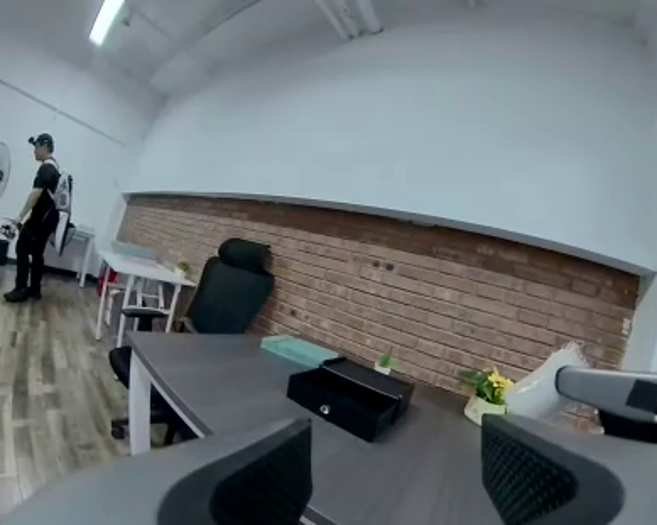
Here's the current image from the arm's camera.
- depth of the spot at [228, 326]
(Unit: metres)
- approximately 1.4 m
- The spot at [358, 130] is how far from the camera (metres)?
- approximately 1.3 m
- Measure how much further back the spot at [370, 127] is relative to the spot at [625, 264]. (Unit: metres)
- approximately 0.8 m
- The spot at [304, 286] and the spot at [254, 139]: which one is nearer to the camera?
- the spot at [304, 286]
